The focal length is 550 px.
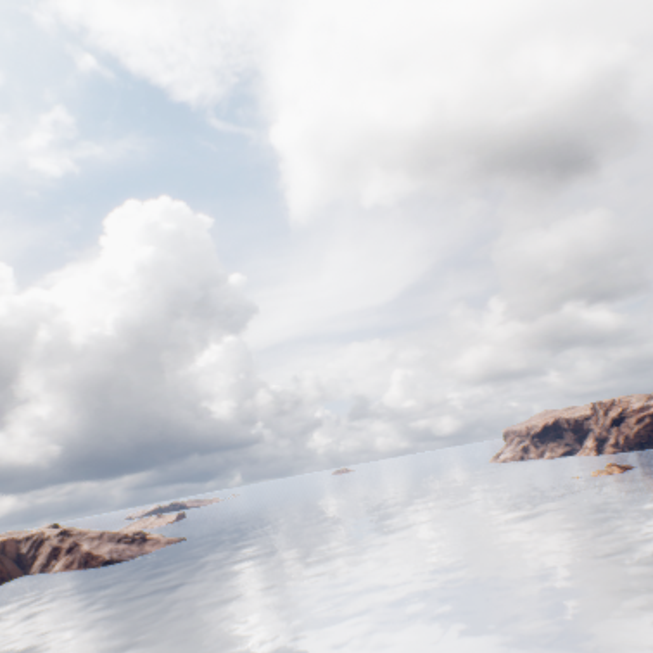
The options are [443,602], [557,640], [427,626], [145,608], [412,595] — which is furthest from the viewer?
[145,608]

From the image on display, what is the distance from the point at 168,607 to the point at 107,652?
1510 centimetres

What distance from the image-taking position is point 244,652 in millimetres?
45134

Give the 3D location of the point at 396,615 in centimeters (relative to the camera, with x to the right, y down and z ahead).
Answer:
(619, 2665, 4785)

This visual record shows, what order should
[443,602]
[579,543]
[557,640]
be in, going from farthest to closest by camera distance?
1. [579,543]
2. [443,602]
3. [557,640]

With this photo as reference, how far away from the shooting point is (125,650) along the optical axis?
51.5m

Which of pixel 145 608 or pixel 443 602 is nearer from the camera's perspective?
pixel 443 602

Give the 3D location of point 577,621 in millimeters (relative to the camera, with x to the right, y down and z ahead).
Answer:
(18337, 22133, 39548)

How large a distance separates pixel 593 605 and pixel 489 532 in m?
36.2

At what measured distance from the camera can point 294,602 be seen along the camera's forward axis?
193 feet

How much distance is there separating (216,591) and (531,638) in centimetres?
4636

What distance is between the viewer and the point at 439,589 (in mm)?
53618

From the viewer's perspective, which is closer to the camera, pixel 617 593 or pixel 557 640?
pixel 557 640

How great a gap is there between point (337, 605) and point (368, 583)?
25.7ft

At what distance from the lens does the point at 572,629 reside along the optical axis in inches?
1500

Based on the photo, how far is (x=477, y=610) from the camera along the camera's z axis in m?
45.6

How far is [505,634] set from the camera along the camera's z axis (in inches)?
1544

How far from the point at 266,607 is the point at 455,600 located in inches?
843

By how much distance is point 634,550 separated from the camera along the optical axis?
182 ft

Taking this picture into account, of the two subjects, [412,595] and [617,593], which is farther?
[412,595]

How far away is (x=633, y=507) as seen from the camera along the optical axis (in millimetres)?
77629

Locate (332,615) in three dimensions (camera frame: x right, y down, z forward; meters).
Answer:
(0.48, 28.59, 51.07)

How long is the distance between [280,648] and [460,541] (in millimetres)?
38041
